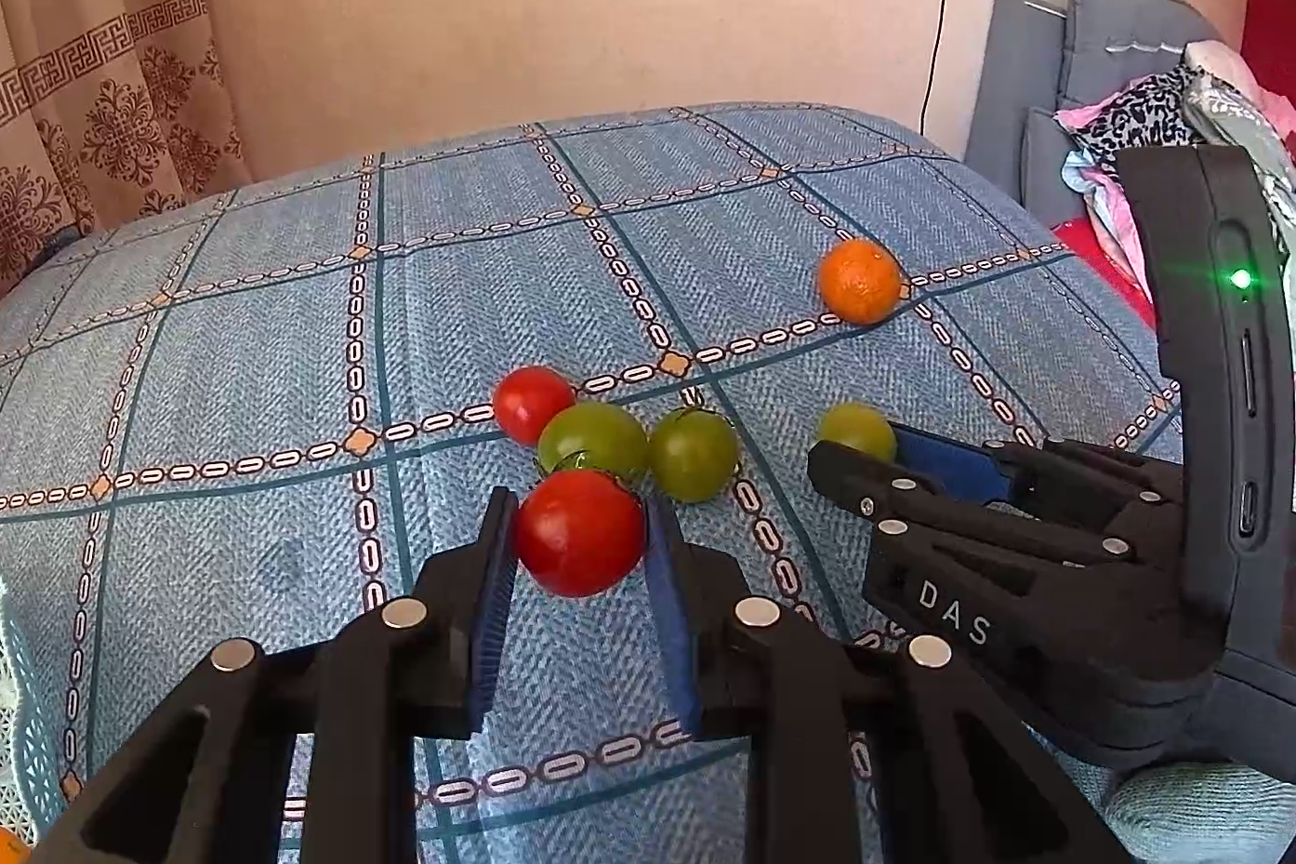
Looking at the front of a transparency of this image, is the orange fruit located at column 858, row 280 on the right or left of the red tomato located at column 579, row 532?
right
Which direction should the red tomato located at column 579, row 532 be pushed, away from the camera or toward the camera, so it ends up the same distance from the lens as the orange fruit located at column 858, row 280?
away from the camera
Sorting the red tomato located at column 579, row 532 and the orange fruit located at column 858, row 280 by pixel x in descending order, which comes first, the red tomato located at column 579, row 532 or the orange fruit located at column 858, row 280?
the orange fruit
